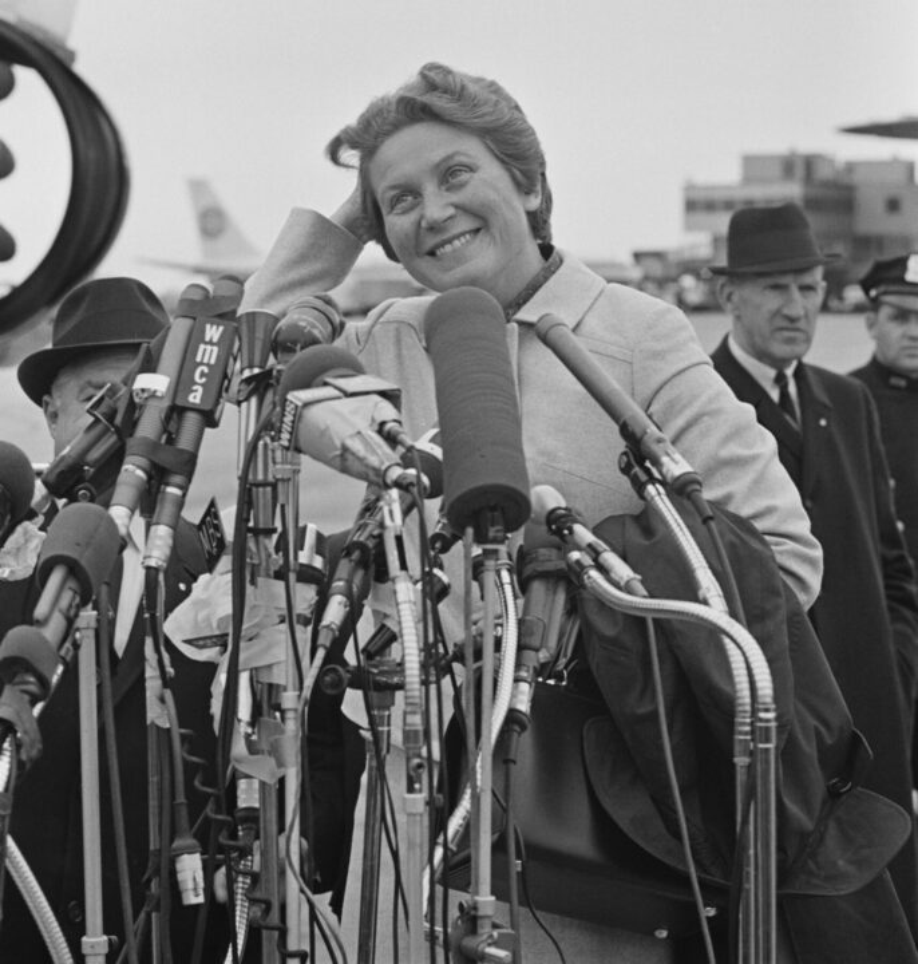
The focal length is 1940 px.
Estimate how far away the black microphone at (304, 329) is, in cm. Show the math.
Opposite edges: (272, 344), (342, 314)
Physical size parallel to the image plane ~ 9.9 cm
Size in pixels = sqrt((342 - 272)**2 + (344 - 314)**2) = 76 px
Distance = focal length * physical size / size in pixels = 1940 * 9.9 / 76 = 252.7 cm
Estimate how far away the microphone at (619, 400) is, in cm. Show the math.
Opposite edges: (540, 317), (691, 491)
Physical size parallel to the image plane ~ 29.1 cm
Size in pixels = sqrt((691 - 540)**2 + (491 - 317)**2) = 230 px
Distance = focal length * physical size / size in pixels = 1940 * 29.1 / 230 = 245.5 cm
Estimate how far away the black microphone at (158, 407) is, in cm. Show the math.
Opposite edges: (193, 283), (115, 524)
Physical size parallel to the image plane ~ 30.9 cm
Size in pixels = sqrt((193 - 115)**2 + (524 - 283)**2) = 253 px
Distance = focal length * physical size / size in pixels = 1940 * 30.9 / 253 = 236.9 cm
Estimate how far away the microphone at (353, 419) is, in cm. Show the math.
Opposite edges: (287, 416), (425, 484)
Physical size parallel to the image plane ~ 17.0 cm
Size in pixels = sqrt((425 - 287)**2 + (484 - 416)**2) = 154 px
Distance = focal length * physical size / size in pixels = 1940 * 17.0 / 154 = 214.2 cm
